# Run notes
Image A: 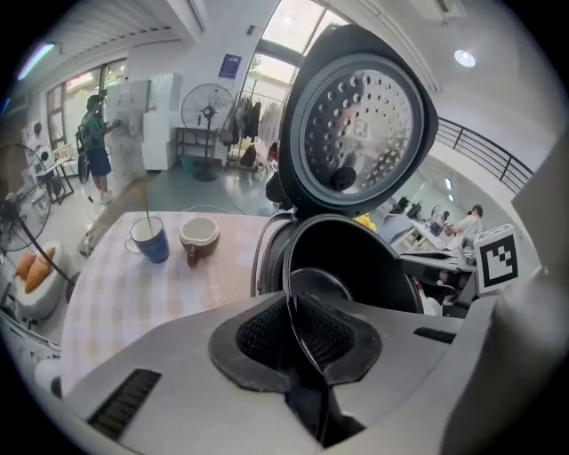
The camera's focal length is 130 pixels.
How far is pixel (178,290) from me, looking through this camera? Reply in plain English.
Judging by eye, pixel (178,290) is 22.5 cm from the camera.
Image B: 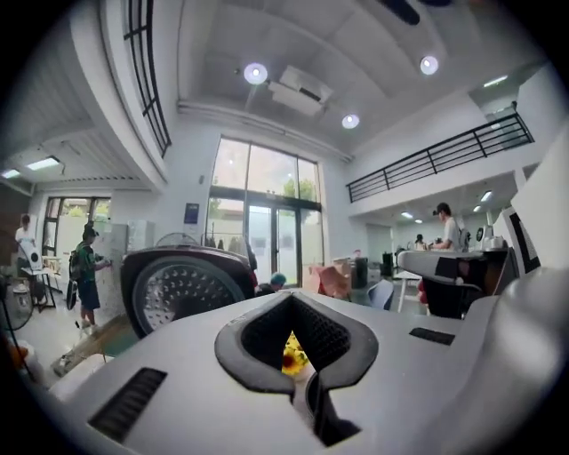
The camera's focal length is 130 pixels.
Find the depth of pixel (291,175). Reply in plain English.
Pixel (291,175) is at a depth of 442.5 cm.
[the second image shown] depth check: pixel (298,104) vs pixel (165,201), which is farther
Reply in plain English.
Of pixel (298,104) and pixel (165,201), the one sitting further away is pixel (298,104).
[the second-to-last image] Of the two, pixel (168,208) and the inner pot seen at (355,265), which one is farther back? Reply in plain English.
Of pixel (168,208) and the inner pot seen at (355,265), the camera is farther from pixel (168,208).
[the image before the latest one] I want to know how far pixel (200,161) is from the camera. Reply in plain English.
The range from the camera to pixel (200,161) is 211.8 cm.
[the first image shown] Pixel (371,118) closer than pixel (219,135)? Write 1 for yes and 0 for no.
1
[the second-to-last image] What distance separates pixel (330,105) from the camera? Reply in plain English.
From the lens, pixel (330,105) is about 12.5 cm away.
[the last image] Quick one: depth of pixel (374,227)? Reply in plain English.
Along the camera's viewing axis, pixel (374,227) is 593.9 cm out.
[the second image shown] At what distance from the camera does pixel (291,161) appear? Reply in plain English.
In camera coordinates, pixel (291,161) has a depth of 453.2 cm.
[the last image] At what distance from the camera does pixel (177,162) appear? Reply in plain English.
The scene depth at pixel (177,162) is 251.5 cm.
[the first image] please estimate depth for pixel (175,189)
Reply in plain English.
In camera coordinates, pixel (175,189) has a depth of 157.1 cm.
